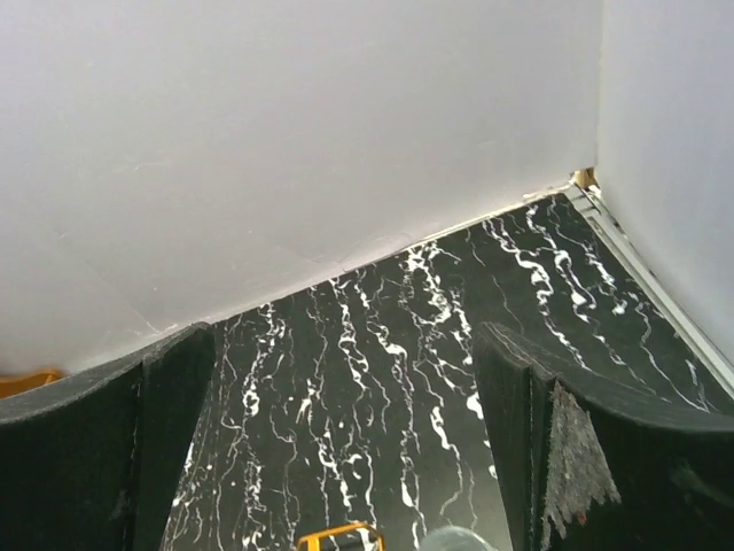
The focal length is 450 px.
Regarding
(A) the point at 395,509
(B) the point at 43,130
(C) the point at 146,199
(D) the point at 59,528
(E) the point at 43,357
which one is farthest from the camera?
(E) the point at 43,357

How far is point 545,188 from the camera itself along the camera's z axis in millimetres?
710

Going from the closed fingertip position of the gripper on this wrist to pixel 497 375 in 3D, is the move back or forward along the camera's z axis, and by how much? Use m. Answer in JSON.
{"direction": "back", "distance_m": 0.024}

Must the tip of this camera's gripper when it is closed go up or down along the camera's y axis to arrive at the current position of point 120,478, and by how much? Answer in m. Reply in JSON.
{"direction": "down", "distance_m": 0.023}

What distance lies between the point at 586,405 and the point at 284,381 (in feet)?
1.96

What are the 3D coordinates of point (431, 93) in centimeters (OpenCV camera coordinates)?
(8.4, -24.4, 58.9)

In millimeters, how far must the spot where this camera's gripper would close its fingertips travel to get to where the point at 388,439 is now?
424

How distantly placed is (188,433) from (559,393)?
3.88 inches

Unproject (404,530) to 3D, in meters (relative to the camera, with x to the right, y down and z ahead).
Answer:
(0.038, 0.261, 0.465)

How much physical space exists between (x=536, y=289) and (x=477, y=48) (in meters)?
0.32

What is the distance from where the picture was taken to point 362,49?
0.54 meters

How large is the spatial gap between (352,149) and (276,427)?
0.39 m

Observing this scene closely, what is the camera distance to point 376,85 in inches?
22.51

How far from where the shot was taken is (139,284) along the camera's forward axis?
2.378 ft

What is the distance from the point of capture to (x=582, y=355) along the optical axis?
52.0 cm

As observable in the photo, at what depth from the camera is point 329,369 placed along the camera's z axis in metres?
0.63

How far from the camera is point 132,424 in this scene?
94 millimetres

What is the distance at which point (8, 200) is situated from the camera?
0.60 metres

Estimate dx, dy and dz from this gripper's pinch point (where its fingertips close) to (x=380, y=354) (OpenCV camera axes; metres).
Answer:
(0.025, 0.085, 0.468)

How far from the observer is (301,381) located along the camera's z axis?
632 mm

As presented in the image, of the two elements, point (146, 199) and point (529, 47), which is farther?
point (146, 199)

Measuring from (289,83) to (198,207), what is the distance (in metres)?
0.22

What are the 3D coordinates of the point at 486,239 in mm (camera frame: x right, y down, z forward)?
(180, -61, 684)

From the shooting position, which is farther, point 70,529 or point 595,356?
point 595,356

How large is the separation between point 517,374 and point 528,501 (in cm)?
2.9

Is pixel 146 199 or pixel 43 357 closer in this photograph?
pixel 146 199

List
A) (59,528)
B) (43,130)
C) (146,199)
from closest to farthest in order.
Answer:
(59,528)
(43,130)
(146,199)
